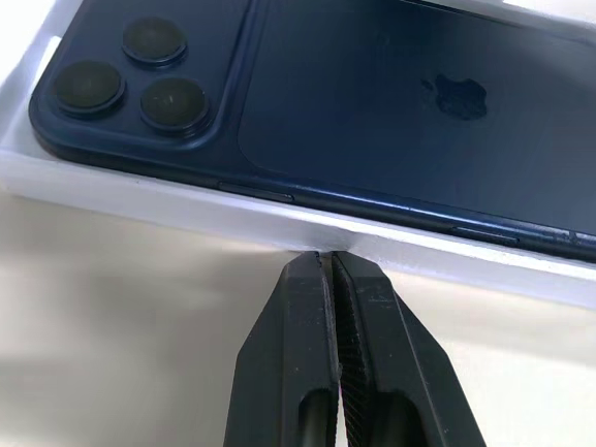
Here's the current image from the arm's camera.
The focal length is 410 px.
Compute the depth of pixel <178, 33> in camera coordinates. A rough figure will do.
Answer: 4 inches
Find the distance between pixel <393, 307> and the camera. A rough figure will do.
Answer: 3 inches
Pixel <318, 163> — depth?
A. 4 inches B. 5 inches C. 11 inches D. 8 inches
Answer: A
